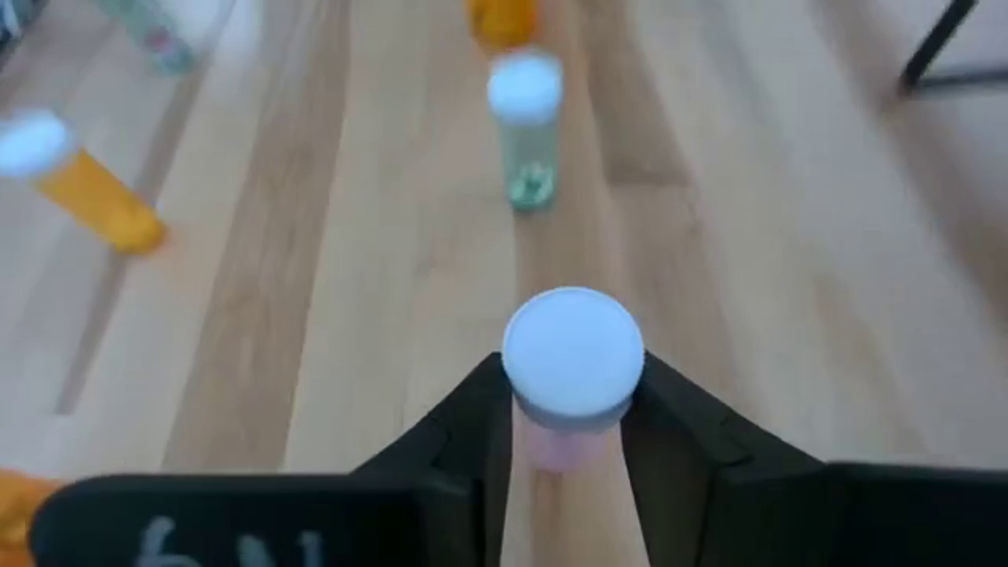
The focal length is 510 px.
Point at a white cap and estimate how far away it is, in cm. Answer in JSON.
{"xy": [572, 352], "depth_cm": 9.9}
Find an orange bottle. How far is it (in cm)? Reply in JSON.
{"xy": [501, 24], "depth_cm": 28.3}
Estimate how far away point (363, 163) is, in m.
0.259
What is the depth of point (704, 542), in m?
0.066
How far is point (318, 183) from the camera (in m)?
0.255
